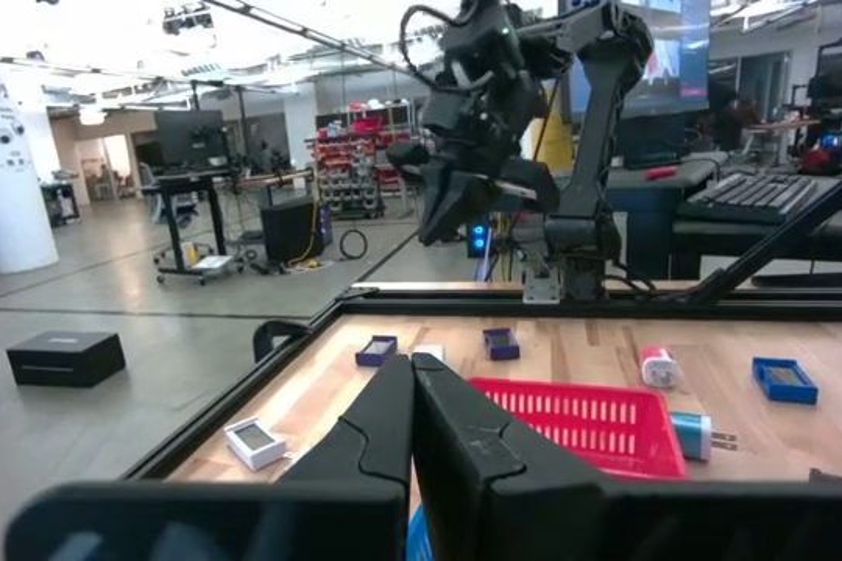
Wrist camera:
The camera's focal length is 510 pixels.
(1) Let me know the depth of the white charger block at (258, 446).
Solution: 0.447 metres.
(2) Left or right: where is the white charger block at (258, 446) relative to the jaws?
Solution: Left.
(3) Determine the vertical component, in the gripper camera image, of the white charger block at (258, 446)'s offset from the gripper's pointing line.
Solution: Down 0.231 metres.
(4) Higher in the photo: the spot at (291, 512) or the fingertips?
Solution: The fingertips.
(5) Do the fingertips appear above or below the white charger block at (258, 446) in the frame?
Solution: Above.
